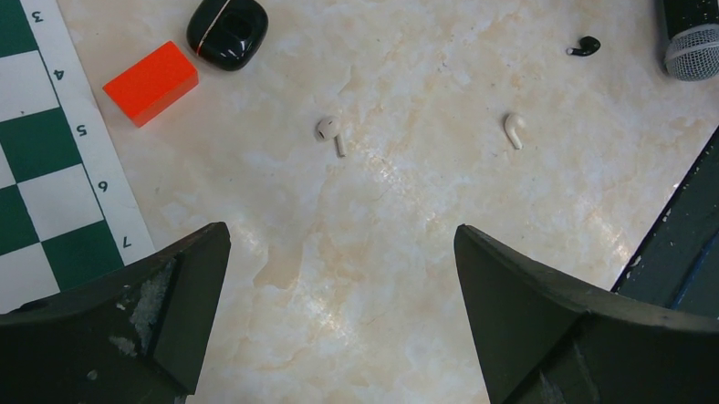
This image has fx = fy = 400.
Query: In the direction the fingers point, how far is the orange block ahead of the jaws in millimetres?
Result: Roughly 123 mm ahead of the tips.
